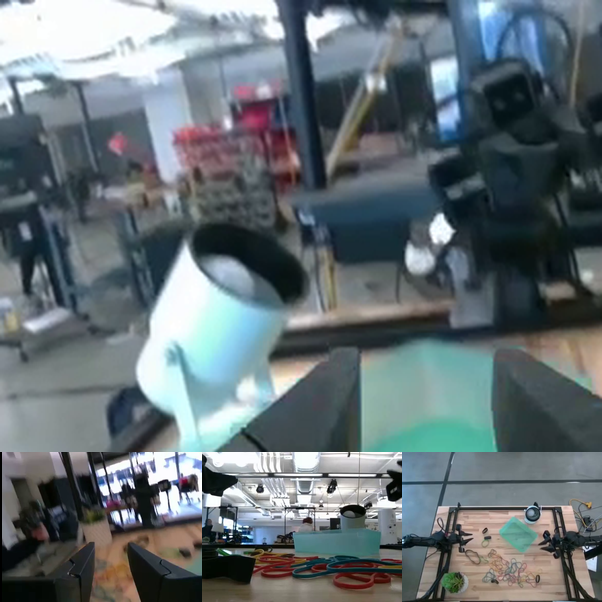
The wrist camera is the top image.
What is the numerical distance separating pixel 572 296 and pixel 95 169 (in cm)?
369.3

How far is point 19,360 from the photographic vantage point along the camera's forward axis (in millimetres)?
3000

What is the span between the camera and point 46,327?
3.37 m

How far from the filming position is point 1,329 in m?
3.42

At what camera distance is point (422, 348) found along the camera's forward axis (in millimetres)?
546

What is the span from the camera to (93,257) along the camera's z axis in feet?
12.13

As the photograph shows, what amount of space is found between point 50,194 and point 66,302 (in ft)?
1.85

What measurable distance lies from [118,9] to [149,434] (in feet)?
12.03

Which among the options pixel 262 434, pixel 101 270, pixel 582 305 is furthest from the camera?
pixel 101 270

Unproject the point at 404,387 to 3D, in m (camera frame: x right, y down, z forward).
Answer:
(0.078, 0.122, 0.491)

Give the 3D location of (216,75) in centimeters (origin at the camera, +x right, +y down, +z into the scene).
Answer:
(-46.1, -84.5, 386.3)

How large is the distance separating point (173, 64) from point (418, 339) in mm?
3537

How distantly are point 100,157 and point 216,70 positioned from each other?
2.751 ft

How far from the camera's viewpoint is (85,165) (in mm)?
3977

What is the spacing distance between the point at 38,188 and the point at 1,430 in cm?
149.6

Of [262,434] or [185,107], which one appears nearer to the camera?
[262,434]

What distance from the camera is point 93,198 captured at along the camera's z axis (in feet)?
12.23

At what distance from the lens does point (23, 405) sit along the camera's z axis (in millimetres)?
2515

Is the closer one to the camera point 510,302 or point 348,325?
point 510,302

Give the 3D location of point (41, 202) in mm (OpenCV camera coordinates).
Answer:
(-1293, -113, 3503)

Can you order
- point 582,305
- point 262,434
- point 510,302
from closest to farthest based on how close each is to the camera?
1. point 262,434
2. point 582,305
3. point 510,302

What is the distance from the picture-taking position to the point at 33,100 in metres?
3.95

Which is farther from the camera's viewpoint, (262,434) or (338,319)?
(338,319)
